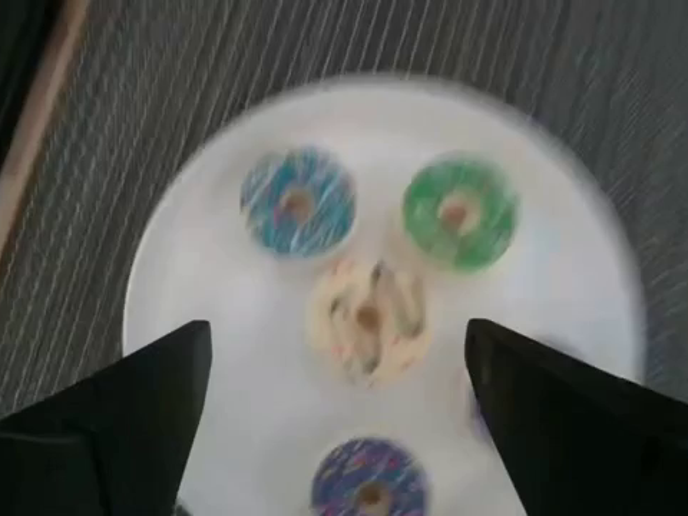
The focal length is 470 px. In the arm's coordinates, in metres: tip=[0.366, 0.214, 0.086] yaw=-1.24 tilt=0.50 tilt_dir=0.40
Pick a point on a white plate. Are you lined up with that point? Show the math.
White plate: at (212, 287)
Going straight down, the gripper lands at: (335, 341)
Error right in the image ~ -0.049 m
Error up in the image ~ 0.022 m
Image right, in the arm's axes = (cos(yaw), sin(yaw)) = (cos(-1.24), sin(-1.24)) = (0.325, -0.946)
Image up, in the arm's axes = (-sin(yaw), cos(yaw)) = (0.946, 0.325)
Move = error right * image right + error up * image up = -0.049 * (0.325, -0.946) + 0.022 * (0.946, 0.325) = (0.005, 0.054) m
New position = tip + move = (0.366, 0.214) + (0.005, 0.054) = (0.371, 0.268) m
Distance to move = sqrt(0.005**2 + 0.054**2) = 0.054 m
Lined up (within 0.02 m)? 0.054 >= 0.02, so no
